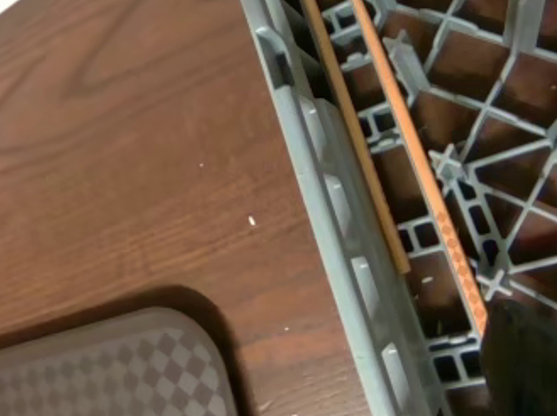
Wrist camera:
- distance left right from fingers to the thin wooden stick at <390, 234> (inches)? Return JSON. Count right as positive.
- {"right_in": 3.9}
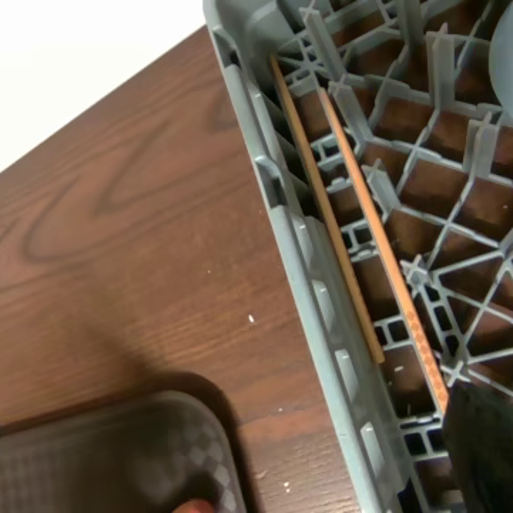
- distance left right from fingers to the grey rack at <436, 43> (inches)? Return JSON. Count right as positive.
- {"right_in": 4.6}
